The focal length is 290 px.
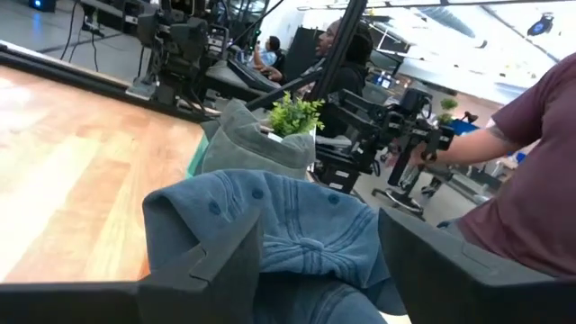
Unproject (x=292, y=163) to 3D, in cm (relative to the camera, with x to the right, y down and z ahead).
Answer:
(0.4, -0.3, 46.1)

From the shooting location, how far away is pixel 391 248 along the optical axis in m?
0.09

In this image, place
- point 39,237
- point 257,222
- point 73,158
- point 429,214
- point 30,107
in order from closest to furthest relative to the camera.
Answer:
point 257,222 < point 39,237 < point 73,158 < point 30,107 < point 429,214

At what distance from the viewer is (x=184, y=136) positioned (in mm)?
626

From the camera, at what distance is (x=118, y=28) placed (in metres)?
1.01

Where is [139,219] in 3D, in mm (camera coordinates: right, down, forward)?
(-179, 64, 346)

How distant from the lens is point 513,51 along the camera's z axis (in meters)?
4.47

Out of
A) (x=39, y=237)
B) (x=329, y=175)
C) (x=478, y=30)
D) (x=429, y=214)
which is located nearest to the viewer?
(x=39, y=237)

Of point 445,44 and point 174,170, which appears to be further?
point 445,44

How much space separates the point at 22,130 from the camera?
0.41m

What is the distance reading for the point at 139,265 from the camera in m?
0.28

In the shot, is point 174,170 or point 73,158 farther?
point 174,170

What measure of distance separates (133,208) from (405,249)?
13.98 inches

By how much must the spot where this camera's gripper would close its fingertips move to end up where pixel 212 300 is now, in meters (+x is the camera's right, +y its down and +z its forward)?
(-0.026, 0.008, -0.050)

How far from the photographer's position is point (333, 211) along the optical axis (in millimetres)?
243

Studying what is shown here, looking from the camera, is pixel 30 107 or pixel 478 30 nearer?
pixel 30 107

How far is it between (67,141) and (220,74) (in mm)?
818

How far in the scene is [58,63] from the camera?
670 millimetres

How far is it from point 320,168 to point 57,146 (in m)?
0.66

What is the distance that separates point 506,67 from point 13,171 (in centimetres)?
582.3

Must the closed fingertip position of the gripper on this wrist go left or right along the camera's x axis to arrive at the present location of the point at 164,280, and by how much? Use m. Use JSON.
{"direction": "left", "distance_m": 0.035}

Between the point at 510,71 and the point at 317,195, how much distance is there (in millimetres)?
5690

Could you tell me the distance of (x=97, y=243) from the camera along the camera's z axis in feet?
0.95

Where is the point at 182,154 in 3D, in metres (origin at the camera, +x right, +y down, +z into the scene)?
(-0.202, -0.020, 0.544)

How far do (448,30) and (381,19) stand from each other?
3.552ft

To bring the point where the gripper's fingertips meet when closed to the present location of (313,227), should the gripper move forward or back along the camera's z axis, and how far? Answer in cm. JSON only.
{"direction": "forward", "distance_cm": 13.0}

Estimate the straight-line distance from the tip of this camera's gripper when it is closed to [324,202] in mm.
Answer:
138
